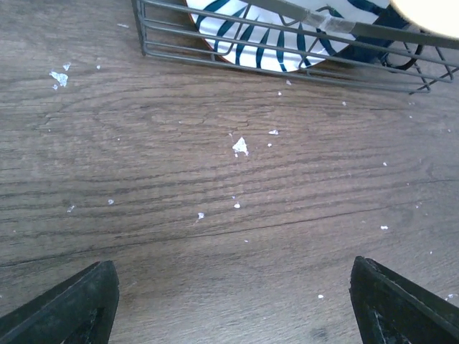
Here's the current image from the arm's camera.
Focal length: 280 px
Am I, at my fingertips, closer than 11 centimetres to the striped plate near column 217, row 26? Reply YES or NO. NO
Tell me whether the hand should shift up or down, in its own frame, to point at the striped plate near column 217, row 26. up
